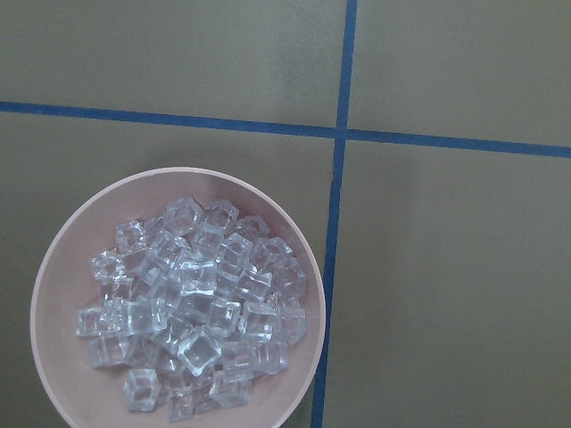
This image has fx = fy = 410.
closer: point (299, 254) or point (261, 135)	Point (299, 254)
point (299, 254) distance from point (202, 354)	11.0 centimeters
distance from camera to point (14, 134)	39.8 centimeters
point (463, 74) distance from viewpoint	39.1 centimeters
